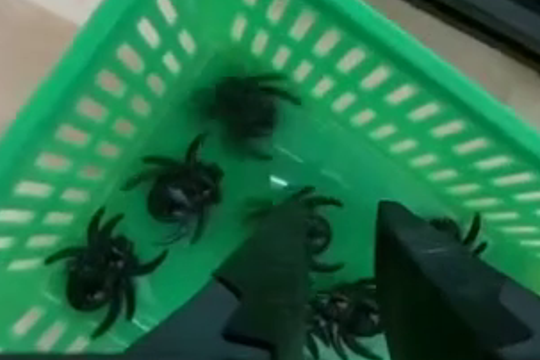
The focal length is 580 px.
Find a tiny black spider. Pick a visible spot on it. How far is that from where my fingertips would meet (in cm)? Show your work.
Where the fingertips would meet: pixel (350, 237), depth: about 10.9 cm
Tiny black spider: pixel (239, 102), depth: about 16.7 cm
Ahead = object depth - fingertip depth = 16.7 - 10.9 = 5.8 cm
Right of the fingertips: about -2.6 cm
Down from the fingertips: about -2.9 cm
Distance = sqrt(ahead^2 + right^2 + down^2) = sqrt(5.8^2 + (-2.6)^2 + (-2.9)^2) = 7.0 cm
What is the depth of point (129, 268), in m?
0.160
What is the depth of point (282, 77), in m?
0.167
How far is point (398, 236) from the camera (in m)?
0.090
